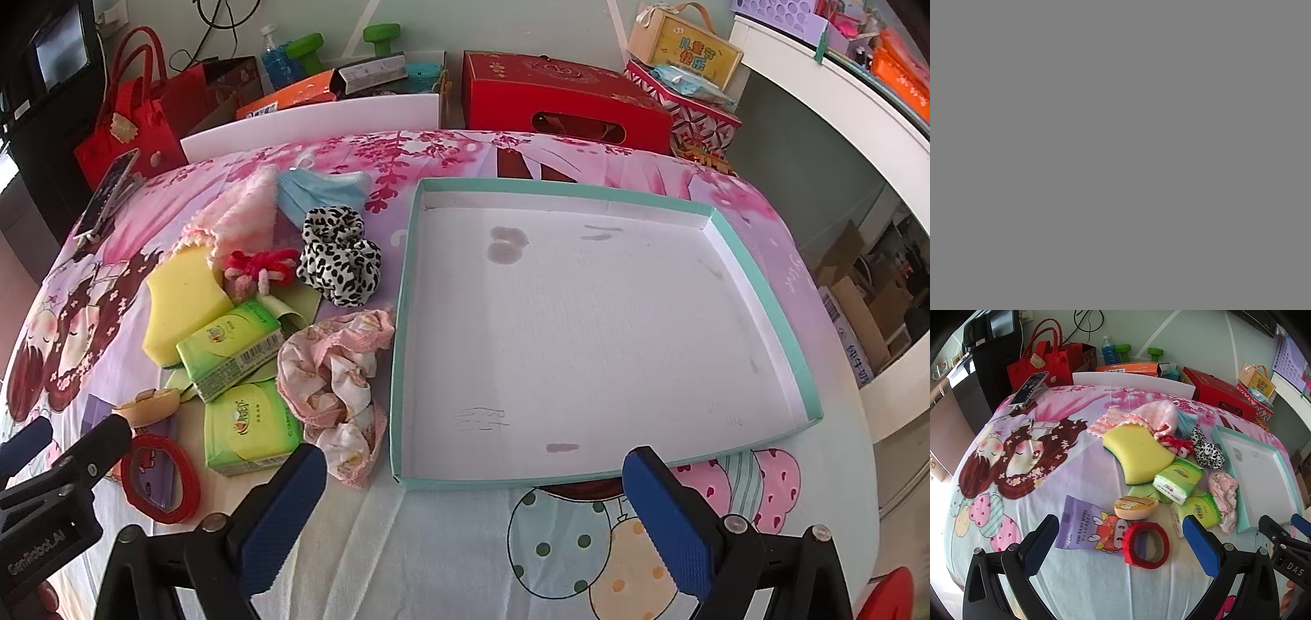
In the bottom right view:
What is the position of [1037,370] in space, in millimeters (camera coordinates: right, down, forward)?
(-301, -377, 370)

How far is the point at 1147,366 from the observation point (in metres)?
0.354

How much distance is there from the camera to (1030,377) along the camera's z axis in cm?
34.5

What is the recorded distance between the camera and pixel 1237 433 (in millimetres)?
261

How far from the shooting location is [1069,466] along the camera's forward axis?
21.4 centimetres

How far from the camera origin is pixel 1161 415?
0.745 ft

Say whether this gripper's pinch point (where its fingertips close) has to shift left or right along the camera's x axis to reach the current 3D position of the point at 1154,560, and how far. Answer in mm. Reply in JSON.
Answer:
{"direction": "right", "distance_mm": 41}

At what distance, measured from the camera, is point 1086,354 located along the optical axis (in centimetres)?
43.9

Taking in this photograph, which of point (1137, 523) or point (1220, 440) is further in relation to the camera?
point (1220, 440)

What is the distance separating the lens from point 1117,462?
22.2 centimetres

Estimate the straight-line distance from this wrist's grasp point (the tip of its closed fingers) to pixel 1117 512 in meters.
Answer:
0.017

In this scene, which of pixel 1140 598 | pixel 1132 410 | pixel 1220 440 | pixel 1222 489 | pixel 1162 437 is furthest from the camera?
pixel 1132 410

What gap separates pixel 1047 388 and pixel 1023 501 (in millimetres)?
404

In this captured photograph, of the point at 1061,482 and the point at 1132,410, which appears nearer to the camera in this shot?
the point at 1061,482

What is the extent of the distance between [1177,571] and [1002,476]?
0.303m

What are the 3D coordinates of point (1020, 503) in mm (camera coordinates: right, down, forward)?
(-146, 43, 176)

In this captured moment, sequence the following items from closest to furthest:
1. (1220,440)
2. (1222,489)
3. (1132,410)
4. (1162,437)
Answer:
(1222,489) < (1162,437) < (1220,440) < (1132,410)

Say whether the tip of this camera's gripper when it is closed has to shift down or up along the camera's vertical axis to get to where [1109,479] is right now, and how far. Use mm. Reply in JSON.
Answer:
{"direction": "up", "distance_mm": 27}

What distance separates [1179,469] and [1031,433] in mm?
282

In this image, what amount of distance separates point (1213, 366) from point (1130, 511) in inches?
32.49

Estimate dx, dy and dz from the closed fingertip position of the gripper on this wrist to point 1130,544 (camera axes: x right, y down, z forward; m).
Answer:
(0.010, 0.033, 0.000)

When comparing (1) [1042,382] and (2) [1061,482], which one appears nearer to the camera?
(2) [1061,482]

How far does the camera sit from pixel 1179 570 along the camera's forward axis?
0.139 metres

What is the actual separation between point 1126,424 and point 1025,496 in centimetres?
19.1

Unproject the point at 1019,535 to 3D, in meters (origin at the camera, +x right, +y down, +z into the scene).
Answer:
(-0.135, 0.083, 0.151)

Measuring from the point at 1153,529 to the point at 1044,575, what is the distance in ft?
0.469

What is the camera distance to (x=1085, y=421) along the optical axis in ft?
0.907
